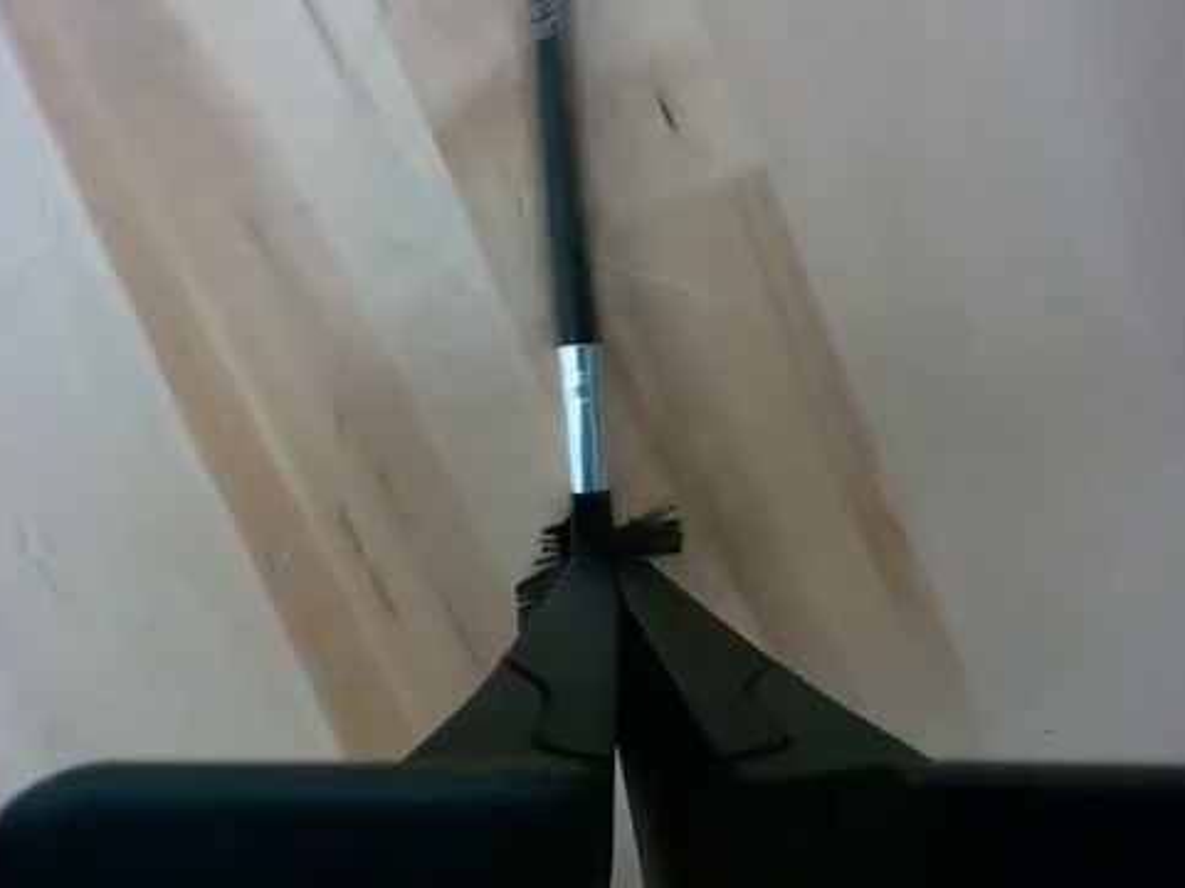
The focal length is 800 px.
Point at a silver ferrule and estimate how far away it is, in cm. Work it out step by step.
Position in the image: (576, 356)
Edge pixels: (579, 345), (588, 490)
Size in pixels = sqrt((588 - 579)**2 + (490 - 345)**2) = 145 px
Real size ~ 2.1 cm
Distance = focal length * real size / size in pixels = 800 * 2.1 / 145 = 11.6 cm
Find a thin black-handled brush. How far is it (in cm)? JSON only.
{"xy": [583, 538], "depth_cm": 11.4}
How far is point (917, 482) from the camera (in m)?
0.13
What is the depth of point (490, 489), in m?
0.12
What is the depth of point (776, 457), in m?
0.12
